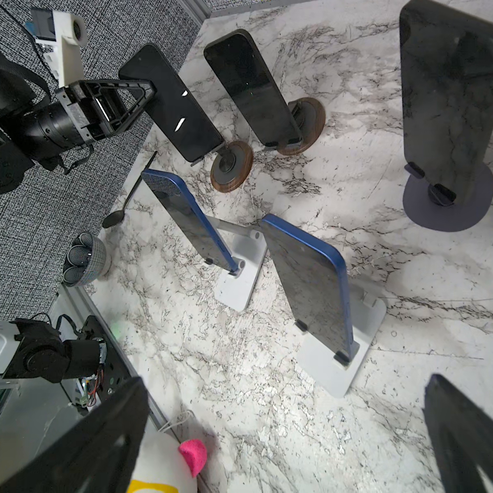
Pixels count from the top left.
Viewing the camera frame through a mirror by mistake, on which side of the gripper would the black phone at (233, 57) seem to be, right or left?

right

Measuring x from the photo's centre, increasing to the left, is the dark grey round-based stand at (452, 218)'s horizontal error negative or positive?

negative

